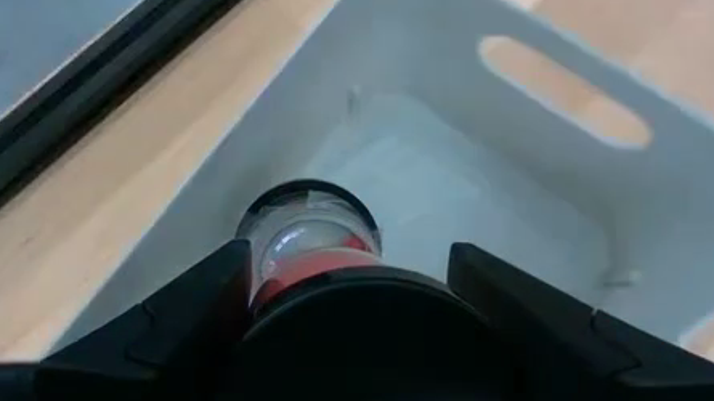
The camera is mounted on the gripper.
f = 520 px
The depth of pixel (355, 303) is 7.1cm.
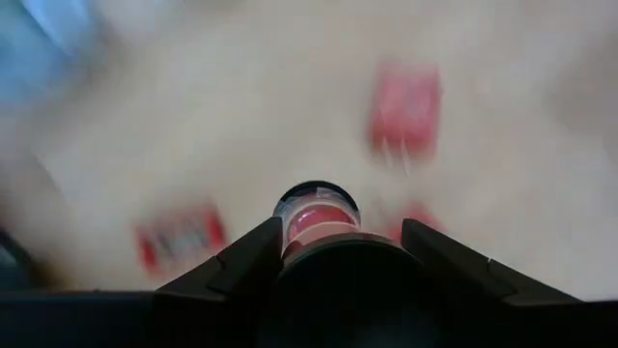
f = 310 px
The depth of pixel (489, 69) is 25.7cm.
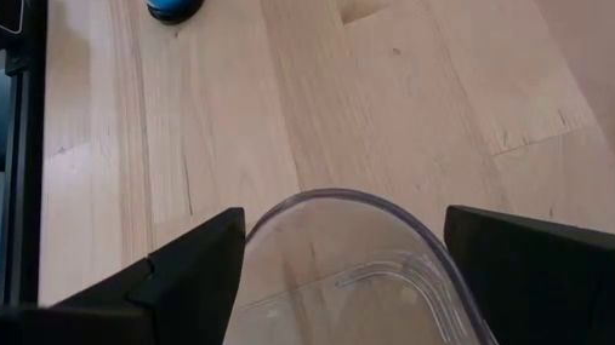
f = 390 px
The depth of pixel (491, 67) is 19.3cm.
